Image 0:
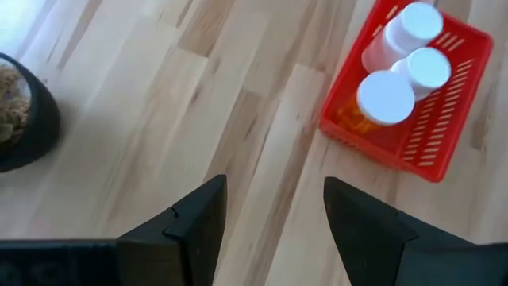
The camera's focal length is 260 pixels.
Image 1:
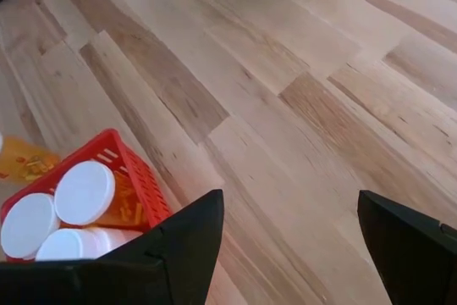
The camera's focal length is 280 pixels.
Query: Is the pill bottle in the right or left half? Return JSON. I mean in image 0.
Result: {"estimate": "right"}
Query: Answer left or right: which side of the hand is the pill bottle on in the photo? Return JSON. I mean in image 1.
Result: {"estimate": "left"}
